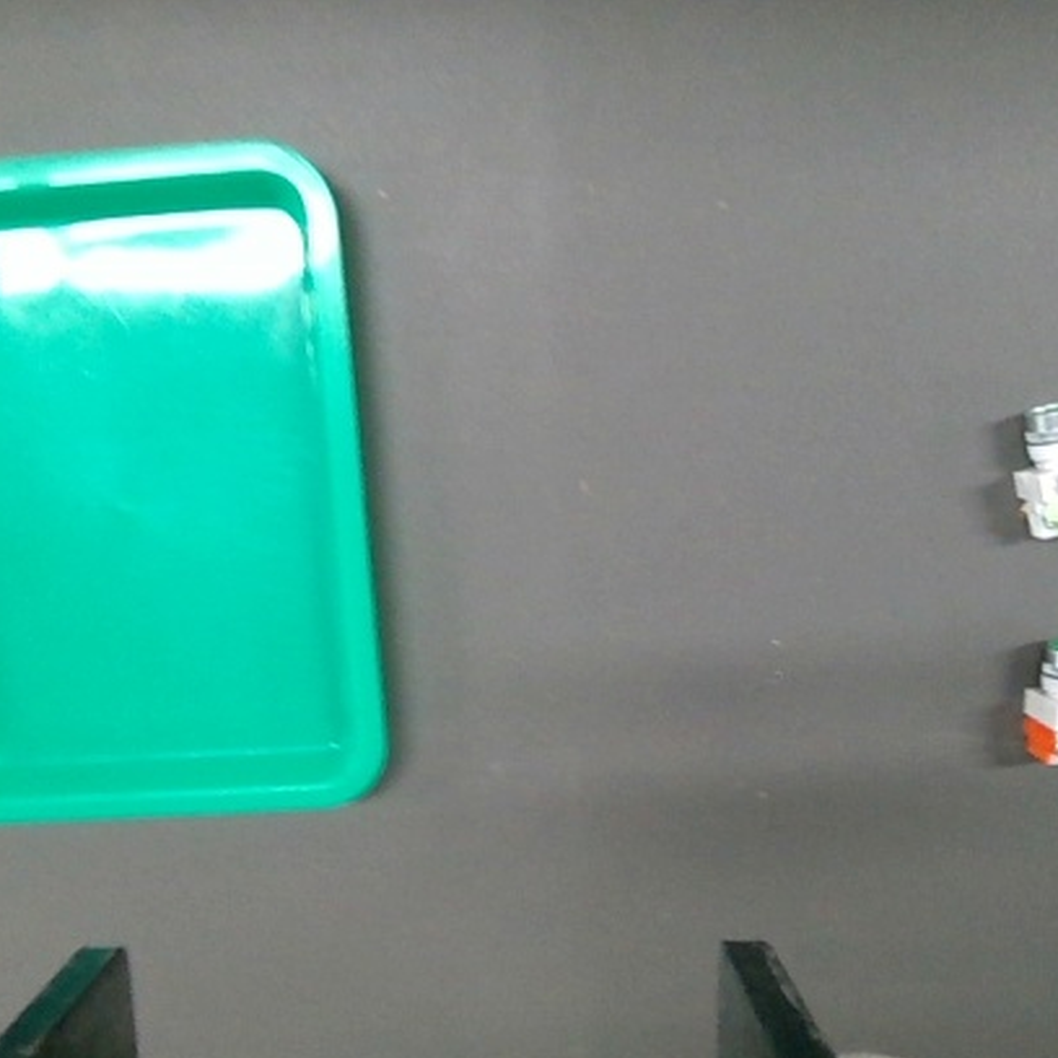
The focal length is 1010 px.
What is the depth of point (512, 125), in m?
0.487
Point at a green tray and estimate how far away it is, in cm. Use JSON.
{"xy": [99, 488], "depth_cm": 53.0}
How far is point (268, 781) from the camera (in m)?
0.541
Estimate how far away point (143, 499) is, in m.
0.531
